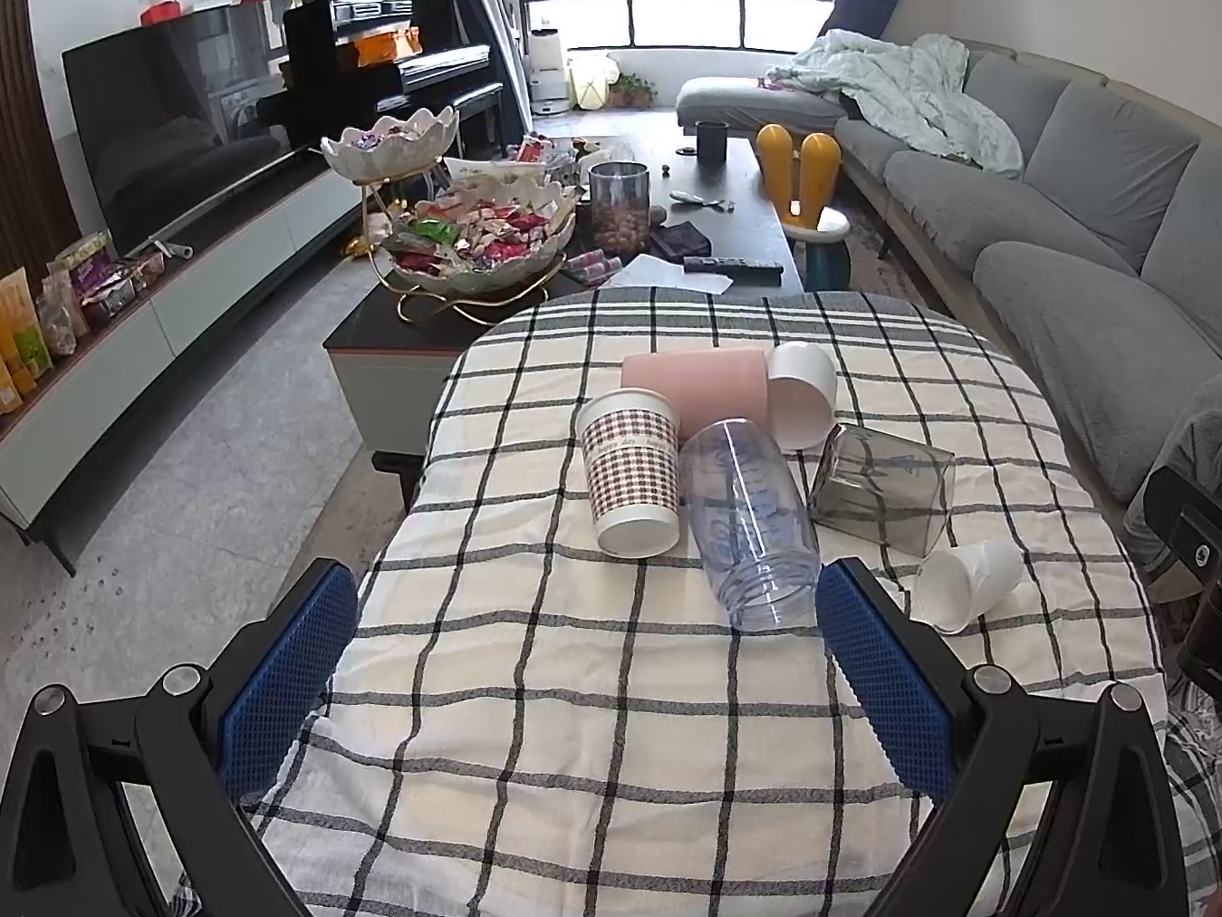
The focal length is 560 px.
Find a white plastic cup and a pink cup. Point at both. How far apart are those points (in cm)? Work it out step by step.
White plastic cup: at (625, 429), depth ≈ 34.8 cm
Pink cup: at (706, 384), depth ≈ 38.2 cm
Gap across the image ≈ 6.6 cm
Depth gap = 38.2 − 34.8 = 3.4 cm
Total distance = √(gap across the image² + depth gap²) = √(6.6² + 3.4²) = 7.4 cm
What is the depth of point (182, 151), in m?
1.364
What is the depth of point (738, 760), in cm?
23.6
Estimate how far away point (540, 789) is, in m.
0.231
